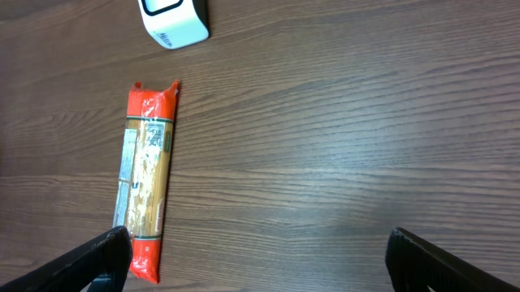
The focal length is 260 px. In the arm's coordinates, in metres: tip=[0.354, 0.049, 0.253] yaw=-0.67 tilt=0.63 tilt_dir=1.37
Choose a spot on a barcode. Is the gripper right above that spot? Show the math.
Barcode: pixel (154, 140)
Where the gripper would land: (321, 196)
Gap right in the picture ~ -0.244 m
Gap up in the picture ~ 0.080 m
Picture right, in the arm's axes = (cos(yaw), sin(yaw)) = (cos(-0.67), sin(-0.67)) = (0.784, -0.621)
Picture up, in the arm's axes = (-sin(yaw), cos(yaw)) = (0.621, 0.784)
Move = gap right * picture right + gap up * picture up = -0.244 * (0.784, -0.621) + 0.080 * (0.621, 0.784) = (-0.142, 0.214) m
Goal = tip + move = (0.354, 0.049) + (-0.142, 0.214) = (0.212, 0.263) m
Distance to move = sqrt((-0.142)**2 + 0.214**2) = 0.257 m
Lined up (within 0.02 m)? 0.257 >= 0.02, so no
